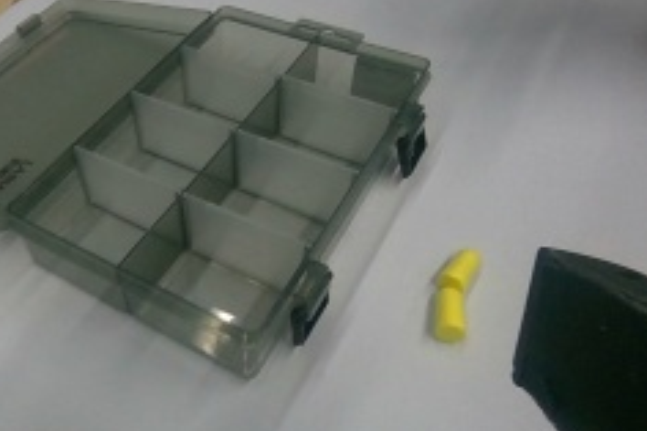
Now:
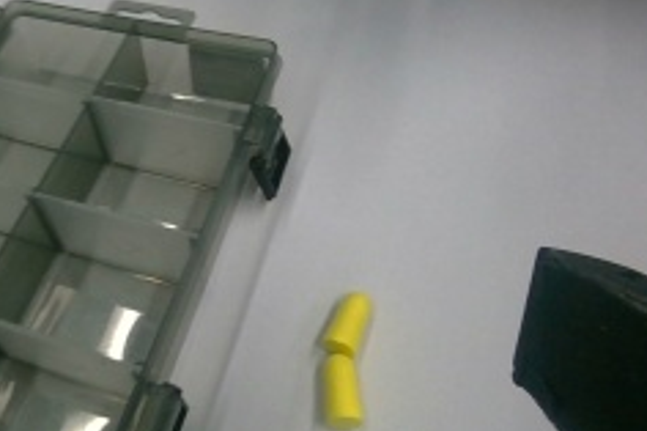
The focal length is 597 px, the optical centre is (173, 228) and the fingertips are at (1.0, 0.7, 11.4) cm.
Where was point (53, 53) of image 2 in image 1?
[246, 50]
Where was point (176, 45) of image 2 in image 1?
[347, 55]
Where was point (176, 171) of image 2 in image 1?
[331, 148]
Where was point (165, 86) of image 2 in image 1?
[330, 86]
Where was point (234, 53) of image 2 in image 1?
[392, 66]
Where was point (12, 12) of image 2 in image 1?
[220, 16]
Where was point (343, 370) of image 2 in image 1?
[453, 298]
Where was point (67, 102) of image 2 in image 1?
[263, 78]
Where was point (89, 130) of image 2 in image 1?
[272, 105]
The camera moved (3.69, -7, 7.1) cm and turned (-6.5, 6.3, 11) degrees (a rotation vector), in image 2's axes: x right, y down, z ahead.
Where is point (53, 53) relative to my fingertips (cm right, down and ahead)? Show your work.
In image 1: (246, 50)
Lens distortion: small
Without the rotation = (246, 50) rotated by (6.5, -6.3, -11) degrees = (139, -30)
Shift in x = 139 - 53 = 86 px
Pixels from centre = 139 - 173 = -34 px
Depth = (focal length × move right - pixels from centre × move ahead) / shift = (597 × 3.69 - (-34) × 7.1) / 86 = (2202.93 - (-241.4)) / 86 = 2444.33 / 86 = 28.4 cm
Right of the camera = (x - centre x) × depth / focal length = (53 - 173) × 28.4 / 597 = -5.7 cm
Down from the camera = (y - centre y) × depth / focal length = (53 - 228) × 28.4 / 597 = -8.3 cm
Offset = (right, down, depth) - fingertips = (-5.7, -8.3, 28.4) - (1.0, 0.7, 11.4) = (-6.7, -9.0, 17.0) cm
Between the fingers? no
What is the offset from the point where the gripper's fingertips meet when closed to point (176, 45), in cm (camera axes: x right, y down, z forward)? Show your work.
In image 1: (347, 55)
Lens distortion: small
Without the rotation = (347, 55) rotated by (6.5, -6.3, -11) degrees = (241, -41)
Shift in y = -41 - 45 = -86 px
Pixels from centre = -41 - 228 = -269 px
Depth = (focal length × move down - pixels from centre × move ahead) / shift = (597 × (-7) - (-269) × 7.1) / (-86) = (-4179 - (-1909.9)) / (-86) = -2269.1 / (-86) = 26.4 cm
Right of the camera = (x - centre x) × depth / focal length = (176 - 173) × 26.4 / 597 = 0.1 cm
Down from the camera = (y - centre y) × depth / focal length = (45 - 228) × 26.4 / 597 = -8.1 cm
Offset = (right, down, depth) - fingertips = (0.1, -8.1, 26.4) - (1.0, 0.7, 11.4) = (-0.9, -8.8, 15.0) cm
Between the fingers? no
